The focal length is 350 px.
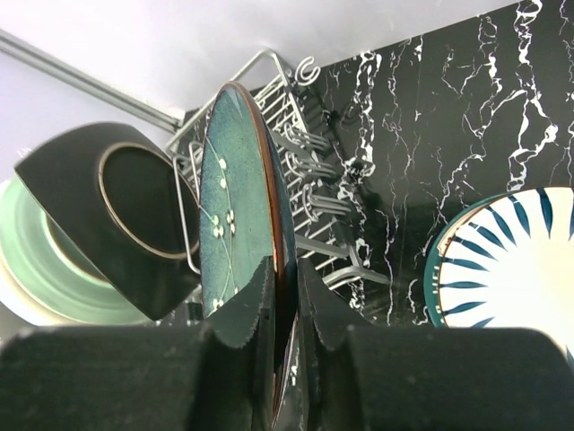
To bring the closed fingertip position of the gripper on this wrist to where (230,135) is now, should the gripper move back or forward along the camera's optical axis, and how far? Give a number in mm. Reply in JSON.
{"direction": "forward", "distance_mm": 75}

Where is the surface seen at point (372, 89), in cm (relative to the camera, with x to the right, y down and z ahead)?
(12.7, -20.2, 54.3)

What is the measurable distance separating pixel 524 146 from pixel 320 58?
357mm

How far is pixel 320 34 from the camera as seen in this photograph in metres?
0.544

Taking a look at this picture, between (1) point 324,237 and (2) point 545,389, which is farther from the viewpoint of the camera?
(1) point 324,237

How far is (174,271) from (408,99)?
15.50 inches

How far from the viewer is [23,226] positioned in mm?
306

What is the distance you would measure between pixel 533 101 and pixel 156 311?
1.512ft

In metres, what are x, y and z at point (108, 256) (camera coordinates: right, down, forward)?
(-0.147, 0.030, 0.281)

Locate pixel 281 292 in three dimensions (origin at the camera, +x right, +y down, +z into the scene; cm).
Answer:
(-0.3, 2.5, 12.3)

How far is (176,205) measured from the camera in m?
0.373

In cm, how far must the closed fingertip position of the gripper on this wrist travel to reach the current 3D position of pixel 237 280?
10.9

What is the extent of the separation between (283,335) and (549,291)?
0.329 metres

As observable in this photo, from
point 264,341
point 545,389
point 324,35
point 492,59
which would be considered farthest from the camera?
point 324,35

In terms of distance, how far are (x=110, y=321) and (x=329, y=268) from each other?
284 millimetres

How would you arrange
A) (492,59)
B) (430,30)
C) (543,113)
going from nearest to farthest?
(543,113) < (492,59) < (430,30)

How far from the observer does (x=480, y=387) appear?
0.030 m

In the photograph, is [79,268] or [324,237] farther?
[324,237]

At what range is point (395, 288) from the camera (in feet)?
1.471

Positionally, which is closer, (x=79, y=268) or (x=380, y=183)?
(x=79, y=268)

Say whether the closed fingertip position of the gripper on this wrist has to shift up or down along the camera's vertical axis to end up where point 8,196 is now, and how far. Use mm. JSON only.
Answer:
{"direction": "up", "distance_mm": 40}

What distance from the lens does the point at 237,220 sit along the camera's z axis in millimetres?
241

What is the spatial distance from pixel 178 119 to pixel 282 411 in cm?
73.7

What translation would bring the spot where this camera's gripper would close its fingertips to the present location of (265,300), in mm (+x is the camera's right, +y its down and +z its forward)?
(-5, 3, -53)

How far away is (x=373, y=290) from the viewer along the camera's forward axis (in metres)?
0.465

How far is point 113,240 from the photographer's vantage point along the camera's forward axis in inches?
11.26

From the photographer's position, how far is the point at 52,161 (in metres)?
0.281
